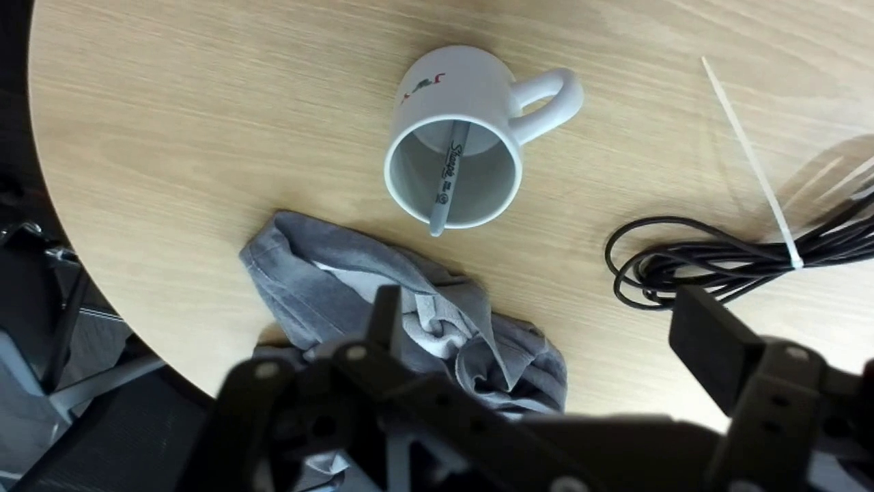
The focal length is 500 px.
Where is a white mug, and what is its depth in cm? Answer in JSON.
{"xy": [459, 86], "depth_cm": 31.4}
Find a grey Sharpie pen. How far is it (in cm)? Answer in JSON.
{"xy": [459, 132], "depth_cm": 36.2}
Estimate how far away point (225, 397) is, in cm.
9.9
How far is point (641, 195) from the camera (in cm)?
44.5
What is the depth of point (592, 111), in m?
0.397
